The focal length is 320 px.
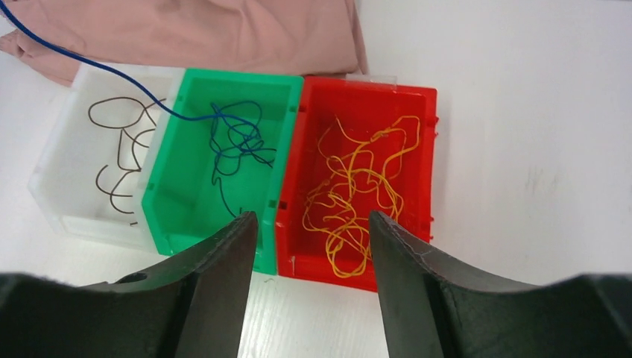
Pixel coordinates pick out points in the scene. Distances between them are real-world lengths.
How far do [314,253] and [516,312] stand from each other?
0.246 metres

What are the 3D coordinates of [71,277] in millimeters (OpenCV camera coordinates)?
(-264, 106, 348)

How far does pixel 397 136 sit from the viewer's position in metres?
0.331

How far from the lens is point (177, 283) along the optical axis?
6.9cm

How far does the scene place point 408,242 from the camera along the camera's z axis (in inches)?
4.01

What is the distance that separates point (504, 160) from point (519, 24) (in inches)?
7.03

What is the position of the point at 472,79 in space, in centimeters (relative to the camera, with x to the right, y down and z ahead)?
(18.0, -11.5, 36.6)

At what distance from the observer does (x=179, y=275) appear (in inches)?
2.94

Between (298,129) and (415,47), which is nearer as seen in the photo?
(298,129)

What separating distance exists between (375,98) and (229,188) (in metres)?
0.182

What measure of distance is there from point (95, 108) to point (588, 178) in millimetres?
518

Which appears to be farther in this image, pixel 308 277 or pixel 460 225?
pixel 460 225

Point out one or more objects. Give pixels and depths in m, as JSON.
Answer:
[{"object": "green bin", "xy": [238, 76], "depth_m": 0.309}, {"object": "worktop", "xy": [522, 149], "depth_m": 0.335}, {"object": "pink cloth", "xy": [223, 30], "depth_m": 0.408}, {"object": "red bin", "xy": [373, 86], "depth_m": 0.288}]

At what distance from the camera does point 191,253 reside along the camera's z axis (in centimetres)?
9.4

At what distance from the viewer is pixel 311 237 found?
0.300 metres

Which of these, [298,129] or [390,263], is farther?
[298,129]

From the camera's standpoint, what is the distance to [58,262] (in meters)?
0.355

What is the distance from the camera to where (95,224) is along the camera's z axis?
1.047 ft
